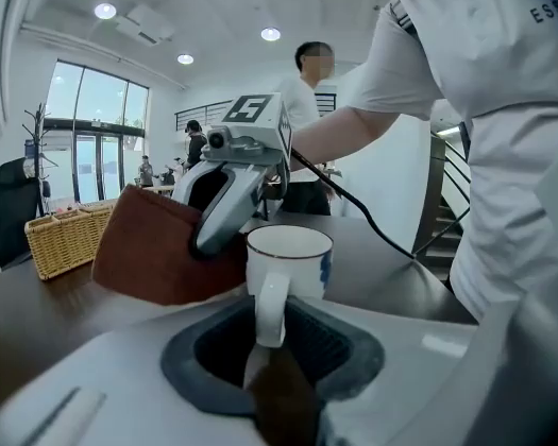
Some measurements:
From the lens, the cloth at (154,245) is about 8.3 cm away.
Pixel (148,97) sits 360.7 cm from the camera.
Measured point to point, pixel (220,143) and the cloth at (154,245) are 12.0 cm apart.
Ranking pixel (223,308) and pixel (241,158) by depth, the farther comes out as pixel (241,158).
